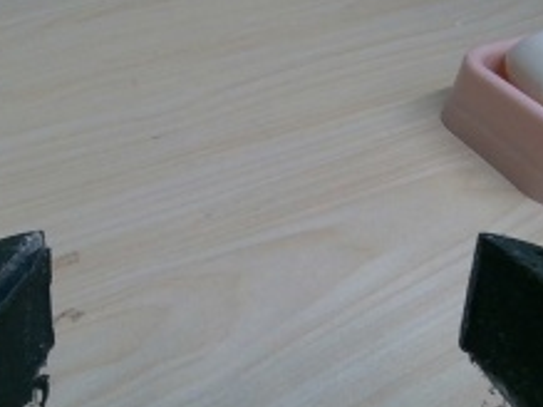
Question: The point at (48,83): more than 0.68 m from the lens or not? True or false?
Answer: false

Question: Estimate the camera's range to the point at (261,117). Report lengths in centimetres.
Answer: I'd estimate 27.7 cm.

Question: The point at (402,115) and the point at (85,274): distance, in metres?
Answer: About 0.179 m, straight-line.

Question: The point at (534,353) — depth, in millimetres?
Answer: I'd estimate 85 mm.

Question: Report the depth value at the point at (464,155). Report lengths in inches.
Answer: Maybe 10.5 in.

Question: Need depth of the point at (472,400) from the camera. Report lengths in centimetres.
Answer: Depth: 17.6 cm.

